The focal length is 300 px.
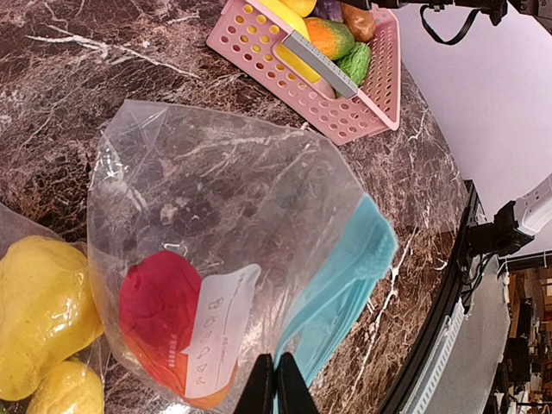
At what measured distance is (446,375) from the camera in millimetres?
399

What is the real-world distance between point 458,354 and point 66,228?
626 millimetres

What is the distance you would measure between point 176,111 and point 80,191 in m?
0.105

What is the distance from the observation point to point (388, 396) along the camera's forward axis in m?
0.307

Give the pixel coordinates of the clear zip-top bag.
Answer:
[258, 172]

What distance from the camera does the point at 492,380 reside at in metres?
0.565

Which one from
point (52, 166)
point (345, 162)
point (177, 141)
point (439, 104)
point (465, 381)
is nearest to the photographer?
point (52, 166)

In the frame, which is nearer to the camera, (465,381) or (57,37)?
(57,37)

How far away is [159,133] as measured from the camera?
224 mm

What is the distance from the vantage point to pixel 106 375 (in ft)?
0.524

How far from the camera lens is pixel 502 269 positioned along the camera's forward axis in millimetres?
669

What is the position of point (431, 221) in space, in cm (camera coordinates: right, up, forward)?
(27.6, -2.2, 45.0)

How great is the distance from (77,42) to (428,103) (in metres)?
0.723

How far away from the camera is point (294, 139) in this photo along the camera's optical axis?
1.007ft

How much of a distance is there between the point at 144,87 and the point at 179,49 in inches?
2.39

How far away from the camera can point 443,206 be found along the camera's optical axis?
49.3 centimetres

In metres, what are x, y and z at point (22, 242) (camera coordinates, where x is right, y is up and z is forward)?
(-0.123, -0.017, 0.112)

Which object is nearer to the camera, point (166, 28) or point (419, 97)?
point (166, 28)
